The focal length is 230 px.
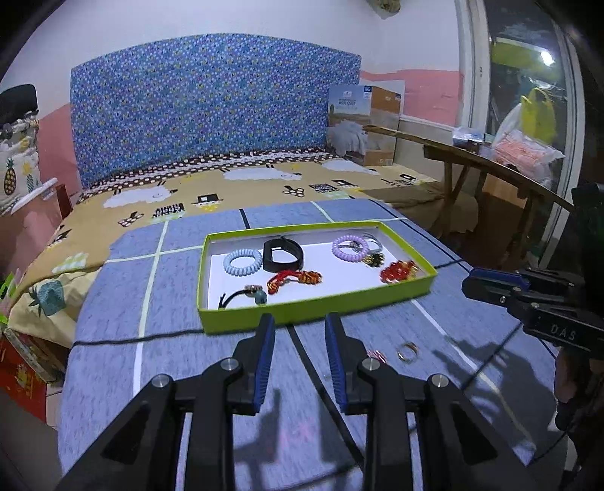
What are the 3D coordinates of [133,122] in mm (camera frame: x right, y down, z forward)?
(-935, -771, 887)

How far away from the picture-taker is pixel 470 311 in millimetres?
243

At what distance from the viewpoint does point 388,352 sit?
20.1cm

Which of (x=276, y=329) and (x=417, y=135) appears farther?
(x=417, y=135)

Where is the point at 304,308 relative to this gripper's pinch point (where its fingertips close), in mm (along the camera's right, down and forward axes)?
(6, 11, 87)

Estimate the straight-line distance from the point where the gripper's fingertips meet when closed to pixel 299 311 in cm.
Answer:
9.0

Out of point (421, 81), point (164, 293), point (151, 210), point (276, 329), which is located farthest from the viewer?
point (421, 81)

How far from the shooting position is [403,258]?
32.4 centimetres

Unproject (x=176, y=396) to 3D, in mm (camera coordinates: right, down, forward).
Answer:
(-43, 48, 63)

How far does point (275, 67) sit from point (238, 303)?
1496 mm

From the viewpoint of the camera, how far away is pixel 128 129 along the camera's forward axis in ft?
2.930

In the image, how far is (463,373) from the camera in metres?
0.170

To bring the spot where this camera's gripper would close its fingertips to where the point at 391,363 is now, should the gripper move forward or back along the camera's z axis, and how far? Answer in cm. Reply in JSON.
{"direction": "forward", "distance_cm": 6.0}

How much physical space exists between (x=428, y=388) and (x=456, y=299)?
0.263 metres

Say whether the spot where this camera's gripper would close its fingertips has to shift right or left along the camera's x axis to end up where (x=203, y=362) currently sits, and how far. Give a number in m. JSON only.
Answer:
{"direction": "left", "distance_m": 0.085}

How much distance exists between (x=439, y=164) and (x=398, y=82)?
0.686 m

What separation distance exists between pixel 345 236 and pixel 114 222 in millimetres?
674

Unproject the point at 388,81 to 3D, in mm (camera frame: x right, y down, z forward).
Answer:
(651, -1295, 1230)

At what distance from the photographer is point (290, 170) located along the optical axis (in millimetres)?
1065

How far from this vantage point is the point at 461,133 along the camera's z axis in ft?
2.198

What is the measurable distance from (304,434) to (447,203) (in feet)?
3.116

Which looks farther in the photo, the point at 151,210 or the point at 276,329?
the point at 151,210

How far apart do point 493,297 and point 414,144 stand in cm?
147.5

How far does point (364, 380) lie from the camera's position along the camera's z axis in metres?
0.071

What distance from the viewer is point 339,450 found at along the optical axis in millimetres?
123

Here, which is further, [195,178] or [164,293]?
[195,178]

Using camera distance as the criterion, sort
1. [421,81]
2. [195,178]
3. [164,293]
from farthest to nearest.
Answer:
[421,81] > [195,178] > [164,293]
